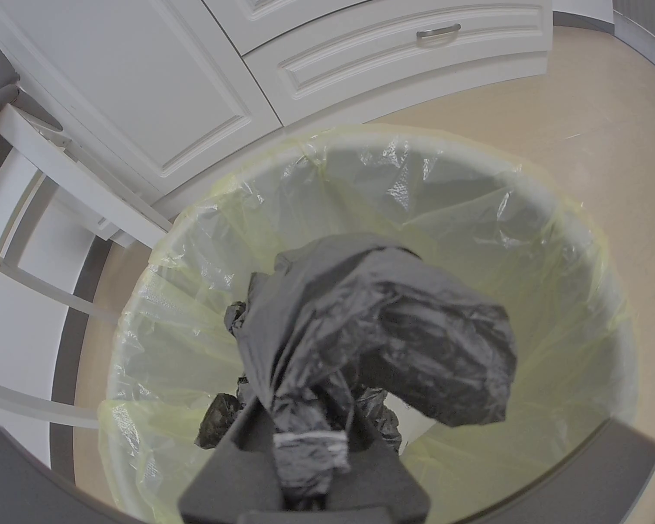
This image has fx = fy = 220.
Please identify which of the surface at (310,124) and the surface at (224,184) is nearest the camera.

It's the surface at (224,184).

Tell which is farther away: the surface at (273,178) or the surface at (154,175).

That would be the surface at (154,175).

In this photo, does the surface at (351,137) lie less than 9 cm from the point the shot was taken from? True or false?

False

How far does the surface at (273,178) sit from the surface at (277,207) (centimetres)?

I'd say 2.0 cm.

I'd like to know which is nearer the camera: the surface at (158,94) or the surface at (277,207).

The surface at (277,207) is the nearer one.

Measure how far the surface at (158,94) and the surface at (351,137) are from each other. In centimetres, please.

Looks like 49.8 cm.

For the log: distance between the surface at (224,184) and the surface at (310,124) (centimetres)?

Around 44.6 cm, point to point.

